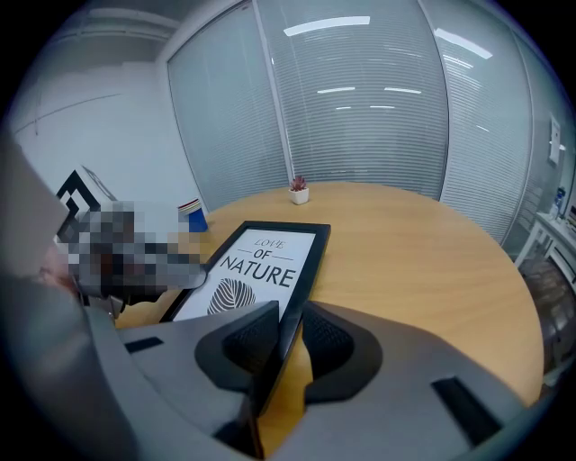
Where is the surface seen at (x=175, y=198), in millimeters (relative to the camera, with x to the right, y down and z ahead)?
(-1211, -360, 1175)

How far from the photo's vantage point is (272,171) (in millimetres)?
987

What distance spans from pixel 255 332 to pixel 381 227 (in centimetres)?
31.0

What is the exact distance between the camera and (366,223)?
292 mm

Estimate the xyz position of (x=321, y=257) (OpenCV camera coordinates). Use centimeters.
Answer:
(3.5, 2.7, 14.1)

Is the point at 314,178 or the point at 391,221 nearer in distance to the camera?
the point at 391,221

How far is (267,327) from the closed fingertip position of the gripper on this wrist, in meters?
0.027

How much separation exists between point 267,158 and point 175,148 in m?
1.088

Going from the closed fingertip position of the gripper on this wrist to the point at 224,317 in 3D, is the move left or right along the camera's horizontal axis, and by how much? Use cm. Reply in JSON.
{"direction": "left", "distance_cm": 3.3}

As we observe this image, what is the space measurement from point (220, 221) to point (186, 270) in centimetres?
35.5

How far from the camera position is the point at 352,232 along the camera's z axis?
272 millimetres

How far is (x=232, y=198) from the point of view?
1.252 m

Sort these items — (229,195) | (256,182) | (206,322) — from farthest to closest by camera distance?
(229,195)
(256,182)
(206,322)

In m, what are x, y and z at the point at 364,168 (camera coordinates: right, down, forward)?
(0.493, -0.414, 0.770)

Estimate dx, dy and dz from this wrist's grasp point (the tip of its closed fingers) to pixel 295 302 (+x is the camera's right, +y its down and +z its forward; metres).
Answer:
(0.013, 0.011, 0.008)

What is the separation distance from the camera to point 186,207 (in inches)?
13.28

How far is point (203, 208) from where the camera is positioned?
143.4 centimetres

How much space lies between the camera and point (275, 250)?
0.574ft

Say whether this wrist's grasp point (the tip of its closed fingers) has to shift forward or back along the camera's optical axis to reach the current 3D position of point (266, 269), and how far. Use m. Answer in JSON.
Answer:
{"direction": "forward", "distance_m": 0.049}

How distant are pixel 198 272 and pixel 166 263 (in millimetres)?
38

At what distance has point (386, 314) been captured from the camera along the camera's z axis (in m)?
0.126

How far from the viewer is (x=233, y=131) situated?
876 mm

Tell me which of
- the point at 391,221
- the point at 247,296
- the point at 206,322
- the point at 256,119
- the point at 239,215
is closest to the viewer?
the point at 206,322

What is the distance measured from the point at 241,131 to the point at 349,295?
1.188 metres

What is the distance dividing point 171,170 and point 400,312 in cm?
182.5

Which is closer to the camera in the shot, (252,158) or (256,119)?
(256,119)

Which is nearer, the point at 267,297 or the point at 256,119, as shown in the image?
the point at 267,297
